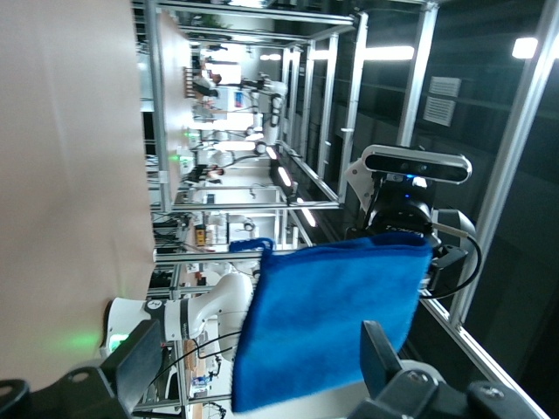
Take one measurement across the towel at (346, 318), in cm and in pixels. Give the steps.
Actual size ≈ 13.7 cm
Endpoints: (241, 331), (414, 311)
Size in pixels = sqrt((414 - 241)^2 + (331 - 311)^2) = 174 px
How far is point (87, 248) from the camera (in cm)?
77.7
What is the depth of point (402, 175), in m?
0.366
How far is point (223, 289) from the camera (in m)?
0.985
